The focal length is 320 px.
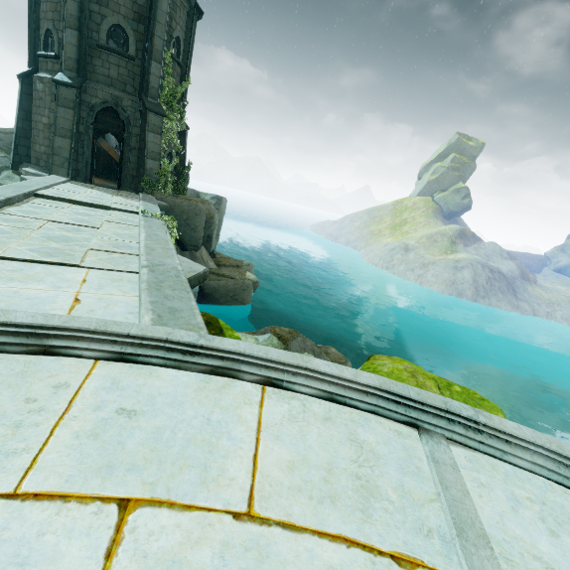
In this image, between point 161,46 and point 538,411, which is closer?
point 161,46

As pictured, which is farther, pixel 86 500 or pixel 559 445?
pixel 559 445

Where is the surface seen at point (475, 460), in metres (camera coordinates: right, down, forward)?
(1.61, 1.49, 2.70)

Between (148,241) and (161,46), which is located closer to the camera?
(148,241)

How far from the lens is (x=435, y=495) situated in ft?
7.34

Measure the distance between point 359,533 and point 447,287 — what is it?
41074 millimetres

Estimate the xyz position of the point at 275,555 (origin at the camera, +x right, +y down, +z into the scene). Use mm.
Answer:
(-49, 1386, 1598)

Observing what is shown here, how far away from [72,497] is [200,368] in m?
1.37

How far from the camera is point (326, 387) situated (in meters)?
3.07

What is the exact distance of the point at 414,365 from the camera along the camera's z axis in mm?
9112

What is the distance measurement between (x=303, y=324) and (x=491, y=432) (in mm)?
34458

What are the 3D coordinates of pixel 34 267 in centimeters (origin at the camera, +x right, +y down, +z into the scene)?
(-360, -24, 448)

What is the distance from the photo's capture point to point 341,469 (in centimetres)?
225

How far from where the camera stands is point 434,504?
2153 mm

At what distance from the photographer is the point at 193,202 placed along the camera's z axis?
1568cm

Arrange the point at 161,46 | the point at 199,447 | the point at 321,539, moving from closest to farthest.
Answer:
the point at 321,539
the point at 199,447
the point at 161,46

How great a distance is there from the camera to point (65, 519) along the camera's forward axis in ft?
4.95

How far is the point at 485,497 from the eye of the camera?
2.34 m

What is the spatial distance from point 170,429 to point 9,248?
4.58 meters

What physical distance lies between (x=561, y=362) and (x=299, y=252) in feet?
134

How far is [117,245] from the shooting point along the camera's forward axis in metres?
6.36

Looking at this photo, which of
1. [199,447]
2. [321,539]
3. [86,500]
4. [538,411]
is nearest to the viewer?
[86,500]

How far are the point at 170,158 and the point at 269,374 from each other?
17685 mm
